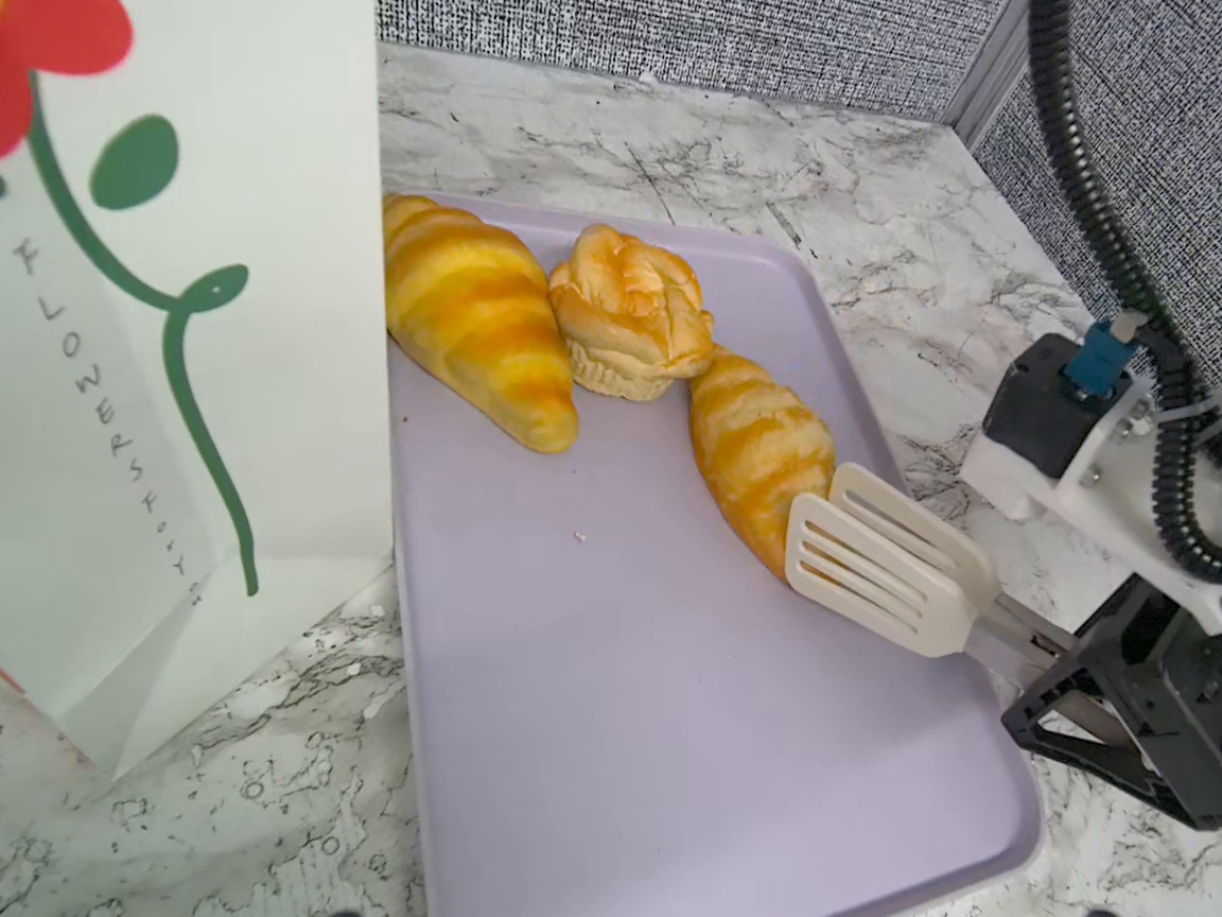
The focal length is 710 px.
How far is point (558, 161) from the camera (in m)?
0.460
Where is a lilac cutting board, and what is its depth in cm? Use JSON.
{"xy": [704, 779], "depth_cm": 29.2}
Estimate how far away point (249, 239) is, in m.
0.149
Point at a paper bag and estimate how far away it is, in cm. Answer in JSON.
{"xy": [25, 244], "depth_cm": 11.8}
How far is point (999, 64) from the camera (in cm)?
70.9
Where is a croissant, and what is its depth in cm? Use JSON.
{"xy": [471, 324], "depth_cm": 31.3}
